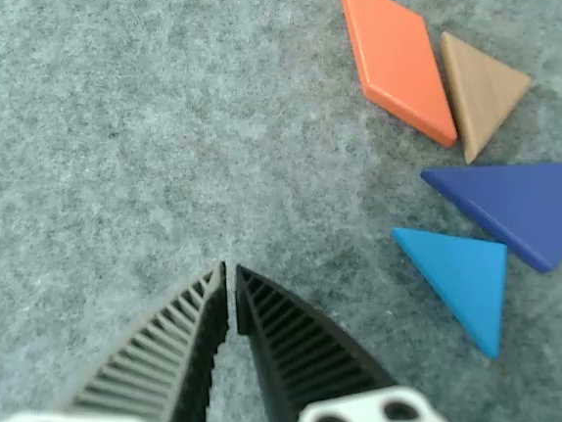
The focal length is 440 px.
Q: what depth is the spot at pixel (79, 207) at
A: 0.16 metres
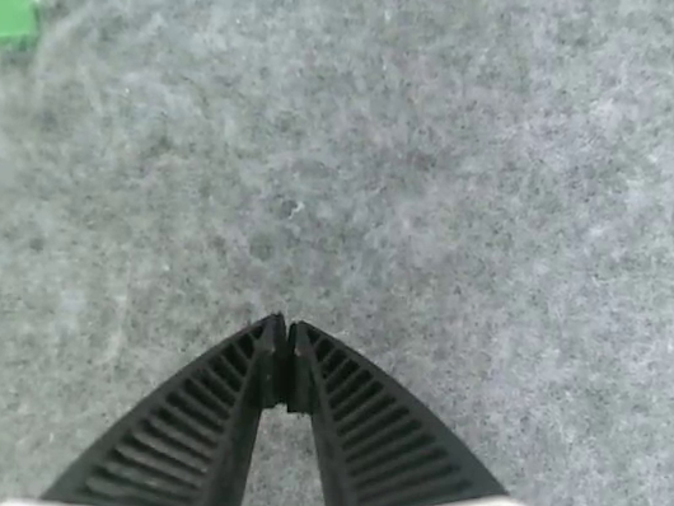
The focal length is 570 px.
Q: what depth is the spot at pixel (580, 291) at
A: 0.15 metres
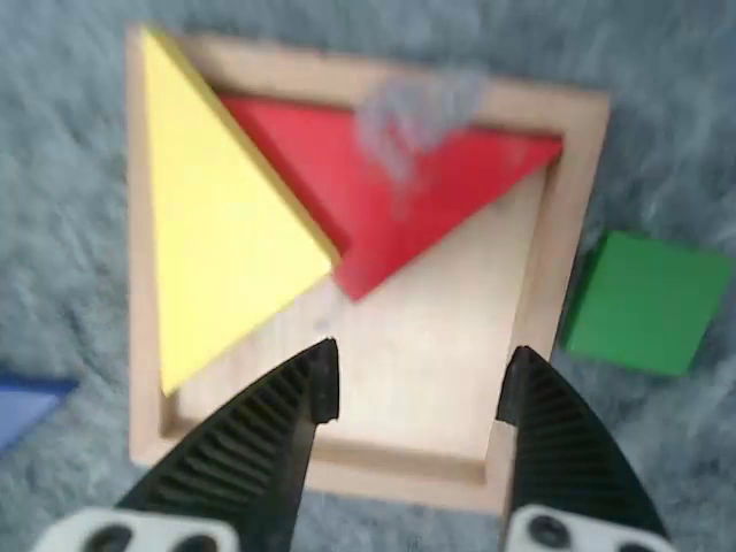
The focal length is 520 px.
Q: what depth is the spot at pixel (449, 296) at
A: 0.15 metres
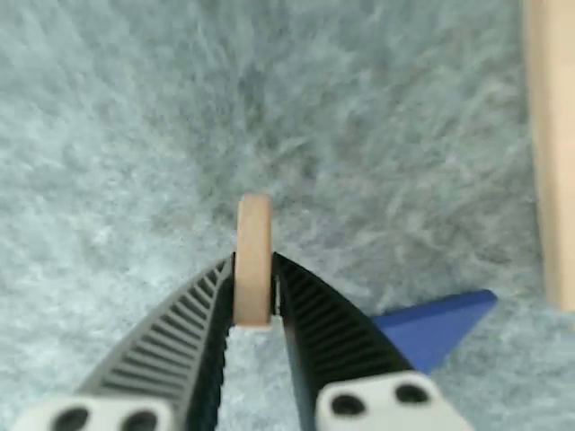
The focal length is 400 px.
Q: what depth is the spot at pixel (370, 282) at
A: 0.15 metres
